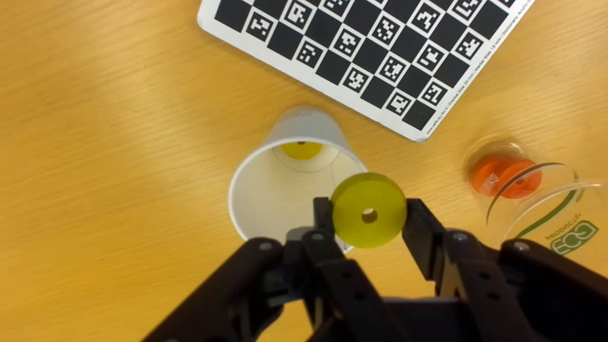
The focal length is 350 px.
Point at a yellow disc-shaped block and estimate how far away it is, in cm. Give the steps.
Location: (368, 197)
Opposite edges: (366, 172), (371, 247)
Apparent size = √((371 − 366)² + (247 − 172)²) = 75 px
Actual size ≈ 3.6 cm
Depth = focal length × actual size / apparent size = 350 × 3.6 / 75 = 16.8 cm
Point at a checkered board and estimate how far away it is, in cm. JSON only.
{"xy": [391, 55], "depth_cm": 25.6}
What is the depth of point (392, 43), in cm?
25.2
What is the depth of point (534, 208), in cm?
24.4
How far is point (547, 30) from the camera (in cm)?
25.5
